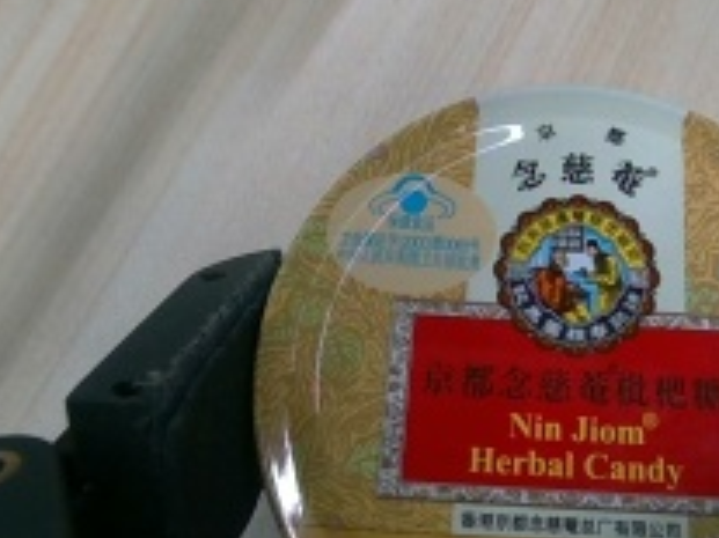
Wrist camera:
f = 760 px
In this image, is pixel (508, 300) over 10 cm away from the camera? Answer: no
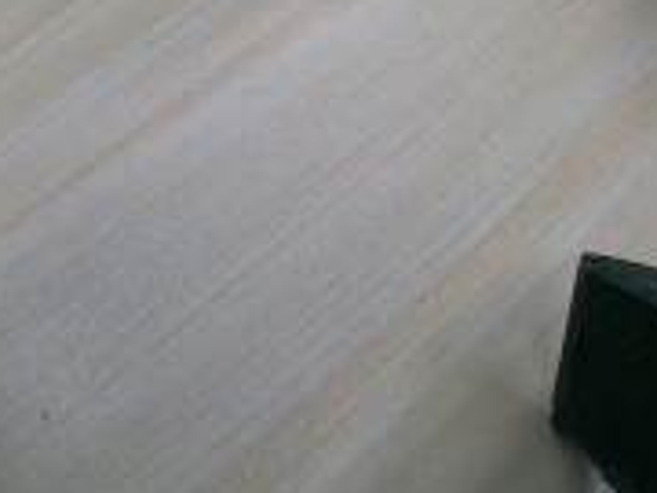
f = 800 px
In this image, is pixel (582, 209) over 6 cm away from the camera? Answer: yes
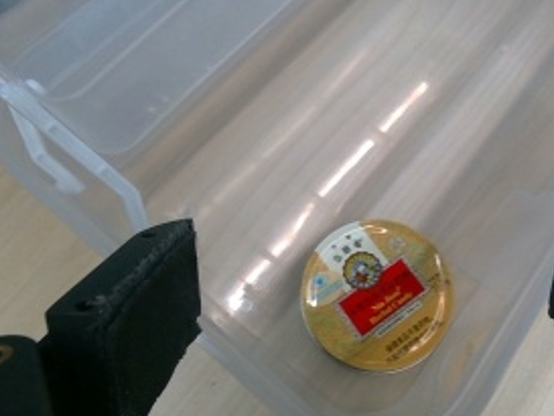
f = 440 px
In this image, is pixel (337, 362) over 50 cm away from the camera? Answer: no
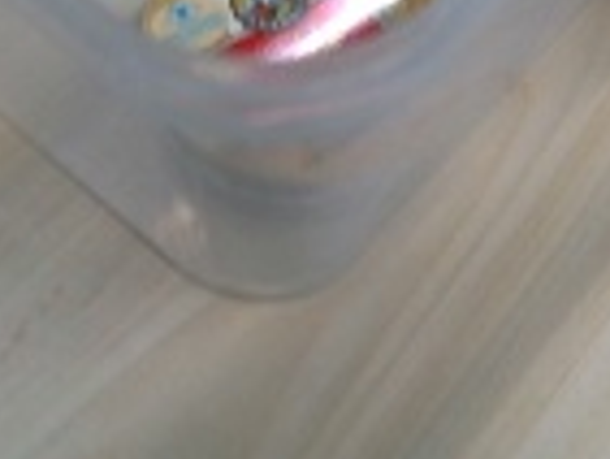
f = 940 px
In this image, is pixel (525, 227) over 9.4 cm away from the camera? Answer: yes
